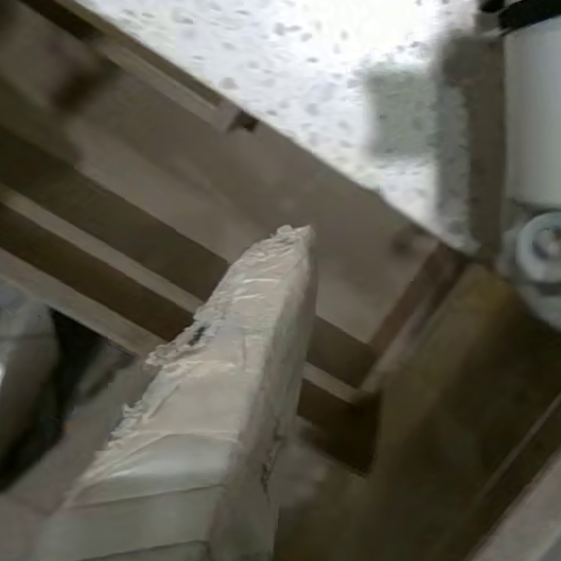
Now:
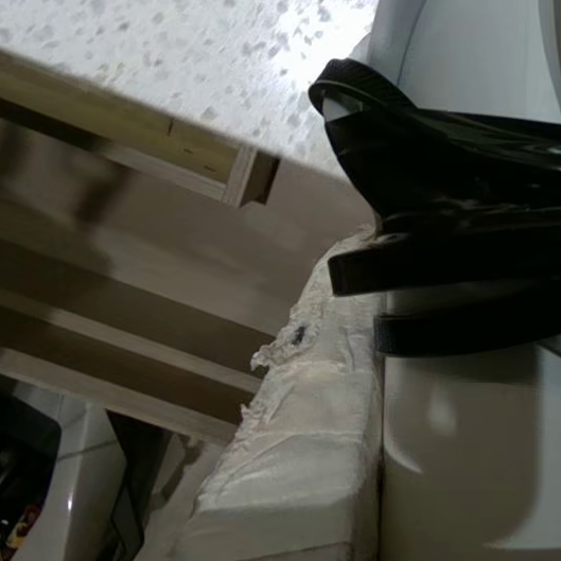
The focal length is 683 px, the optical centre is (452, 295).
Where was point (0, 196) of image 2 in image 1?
out of view
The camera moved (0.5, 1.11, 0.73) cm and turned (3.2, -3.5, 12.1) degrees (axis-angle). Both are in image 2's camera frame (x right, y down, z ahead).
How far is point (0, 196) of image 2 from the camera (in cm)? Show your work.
In image 1: out of view, so can't triangulate
Depth ≈ 75.6 cm
